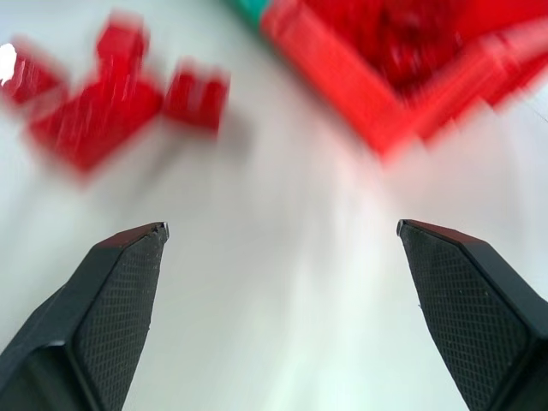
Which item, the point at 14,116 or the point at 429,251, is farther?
the point at 14,116

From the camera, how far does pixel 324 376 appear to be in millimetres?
155

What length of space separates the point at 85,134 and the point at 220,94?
0.073 metres

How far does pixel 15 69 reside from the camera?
6.73 inches

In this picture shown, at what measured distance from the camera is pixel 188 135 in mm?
199

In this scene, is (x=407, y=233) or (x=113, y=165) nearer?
(x=407, y=233)

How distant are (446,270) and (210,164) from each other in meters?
0.145

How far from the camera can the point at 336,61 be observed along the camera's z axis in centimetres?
20.0

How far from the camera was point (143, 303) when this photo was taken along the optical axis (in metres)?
0.084

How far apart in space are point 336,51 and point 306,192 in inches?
3.34

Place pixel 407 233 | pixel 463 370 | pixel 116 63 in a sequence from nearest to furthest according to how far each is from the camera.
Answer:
1. pixel 463 370
2. pixel 407 233
3. pixel 116 63

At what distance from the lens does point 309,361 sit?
0.158 m

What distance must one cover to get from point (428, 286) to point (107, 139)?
15.3 centimetres

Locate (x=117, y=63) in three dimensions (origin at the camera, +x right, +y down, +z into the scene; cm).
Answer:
(-7.7, -7.2, 16.9)

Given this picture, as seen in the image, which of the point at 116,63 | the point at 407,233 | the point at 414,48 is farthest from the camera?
the point at 414,48

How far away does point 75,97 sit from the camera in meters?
0.158

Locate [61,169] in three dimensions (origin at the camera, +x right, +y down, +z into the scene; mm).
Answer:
(-106, -18, 170)

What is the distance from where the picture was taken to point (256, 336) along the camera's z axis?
6.23 inches

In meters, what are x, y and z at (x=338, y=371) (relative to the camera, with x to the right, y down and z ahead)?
(0.032, 0.078, 0.157)

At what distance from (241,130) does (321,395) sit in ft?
0.494

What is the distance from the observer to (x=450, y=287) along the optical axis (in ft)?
0.251

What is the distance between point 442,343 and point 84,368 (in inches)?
3.03

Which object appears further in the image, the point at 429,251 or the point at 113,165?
the point at 113,165
